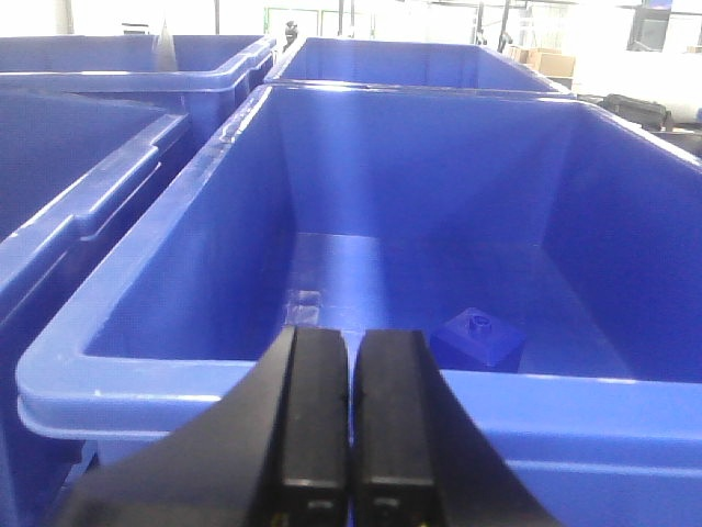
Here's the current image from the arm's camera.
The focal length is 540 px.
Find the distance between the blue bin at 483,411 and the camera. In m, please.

0.148

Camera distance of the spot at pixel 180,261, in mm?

253

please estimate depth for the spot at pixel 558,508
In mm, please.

166

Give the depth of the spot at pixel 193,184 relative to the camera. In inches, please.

11.4

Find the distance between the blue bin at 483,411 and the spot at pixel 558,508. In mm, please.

48

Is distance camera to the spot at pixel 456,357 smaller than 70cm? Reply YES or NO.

YES.

